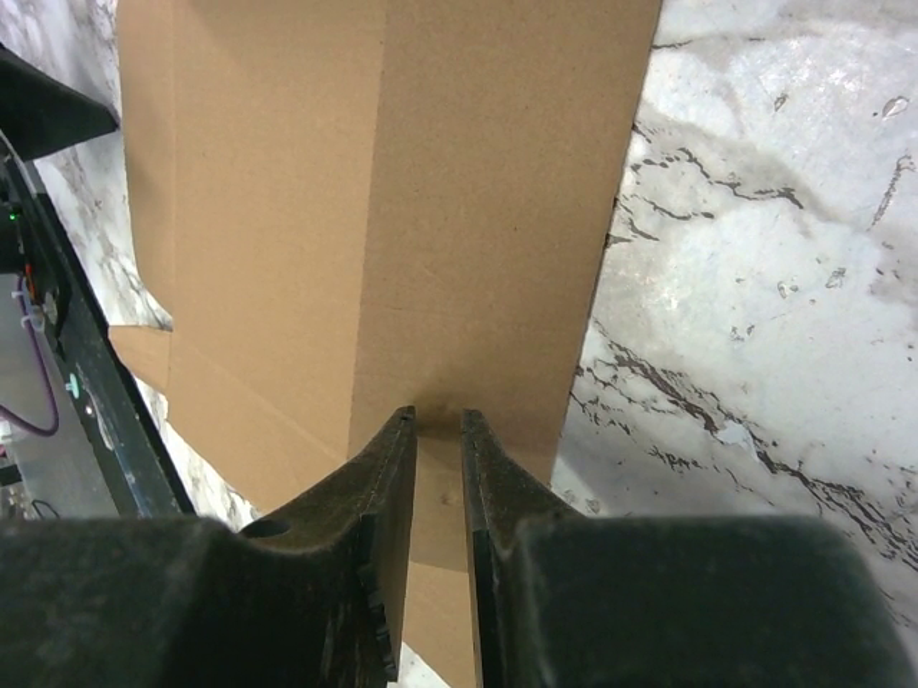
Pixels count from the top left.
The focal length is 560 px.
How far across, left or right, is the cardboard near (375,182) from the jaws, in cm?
2.2cm to the left.
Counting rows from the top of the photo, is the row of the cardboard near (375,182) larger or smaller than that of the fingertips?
Smaller.
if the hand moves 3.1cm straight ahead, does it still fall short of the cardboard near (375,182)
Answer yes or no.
yes
